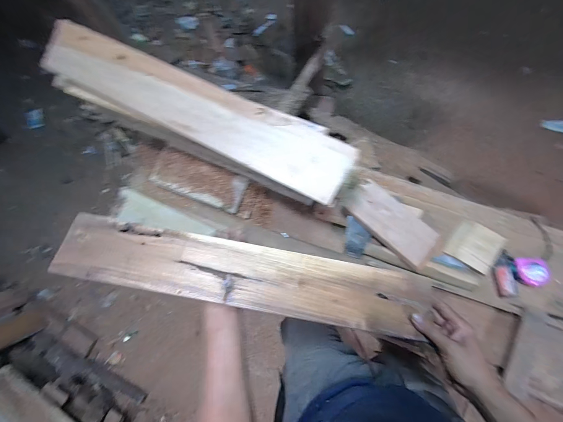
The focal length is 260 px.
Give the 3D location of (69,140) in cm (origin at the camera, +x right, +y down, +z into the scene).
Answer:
(-127.5, -42.6, 153.8)

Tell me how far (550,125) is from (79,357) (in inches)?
113.69

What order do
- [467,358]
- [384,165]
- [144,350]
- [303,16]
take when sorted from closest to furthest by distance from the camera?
[467,358] → [303,16] → [384,165] → [144,350]

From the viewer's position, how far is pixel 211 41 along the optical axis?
1.515 metres

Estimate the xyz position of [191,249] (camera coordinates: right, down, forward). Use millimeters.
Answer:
(-155, 67, 439)

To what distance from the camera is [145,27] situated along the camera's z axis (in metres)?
1.563

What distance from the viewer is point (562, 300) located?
2.111ft

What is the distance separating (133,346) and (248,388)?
2.184ft

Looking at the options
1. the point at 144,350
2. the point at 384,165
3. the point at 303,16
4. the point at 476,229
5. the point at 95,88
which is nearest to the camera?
the point at 95,88

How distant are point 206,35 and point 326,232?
1.464m

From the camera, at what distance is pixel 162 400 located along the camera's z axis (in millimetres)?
1337

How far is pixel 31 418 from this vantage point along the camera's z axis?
100.4 centimetres

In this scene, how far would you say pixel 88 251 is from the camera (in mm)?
425

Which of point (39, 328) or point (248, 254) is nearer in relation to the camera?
point (248, 254)

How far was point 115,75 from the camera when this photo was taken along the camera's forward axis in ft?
1.671

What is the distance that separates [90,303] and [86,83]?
138.0 cm

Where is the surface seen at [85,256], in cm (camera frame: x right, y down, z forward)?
(-32.3, 7.5, 42.1)

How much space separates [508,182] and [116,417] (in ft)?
8.248

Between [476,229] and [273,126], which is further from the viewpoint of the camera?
[476,229]

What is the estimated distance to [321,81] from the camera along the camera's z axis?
1396 mm

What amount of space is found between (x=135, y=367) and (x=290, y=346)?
3.693 ft

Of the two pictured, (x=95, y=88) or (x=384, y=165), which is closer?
(x=95, y=88)

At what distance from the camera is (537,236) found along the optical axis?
66.5 centimetres
